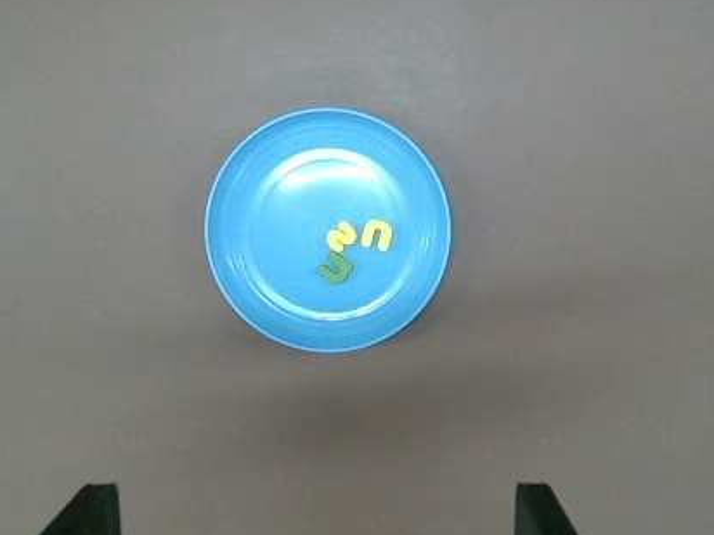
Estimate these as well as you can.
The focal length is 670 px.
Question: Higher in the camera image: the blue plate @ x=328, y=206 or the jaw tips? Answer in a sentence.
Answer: In the camera image, the blue plate @ x=328, y=206 appears higher than the jaw tips.

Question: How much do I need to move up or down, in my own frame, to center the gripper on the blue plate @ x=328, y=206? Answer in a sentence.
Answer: In the tool frame, the up-or-down offset from the tool line to the blue plate is 5.9 centimeters up.

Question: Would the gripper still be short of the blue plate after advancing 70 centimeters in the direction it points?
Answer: no

